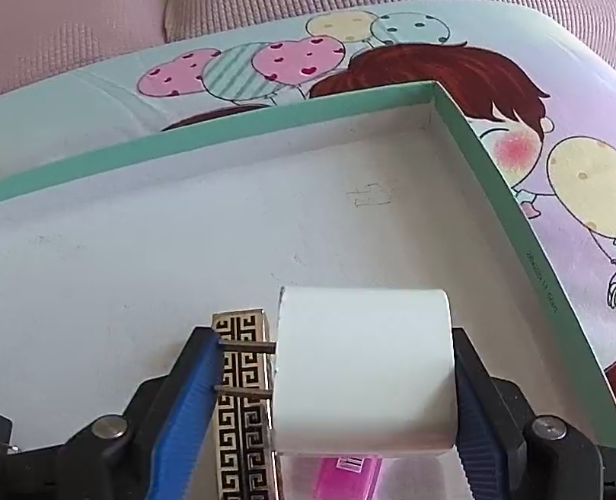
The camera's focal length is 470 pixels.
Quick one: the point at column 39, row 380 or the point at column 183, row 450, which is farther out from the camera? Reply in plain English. The more distant is the point at column 39, row 380.
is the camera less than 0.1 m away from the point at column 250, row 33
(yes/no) no
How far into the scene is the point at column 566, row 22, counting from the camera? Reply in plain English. Depth: 0.412 m.
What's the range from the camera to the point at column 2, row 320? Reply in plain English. That's 0.197 m.
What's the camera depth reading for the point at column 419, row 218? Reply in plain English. It's about 0.209 m away.
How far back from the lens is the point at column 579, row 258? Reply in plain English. Somewhere near 0.183 m.
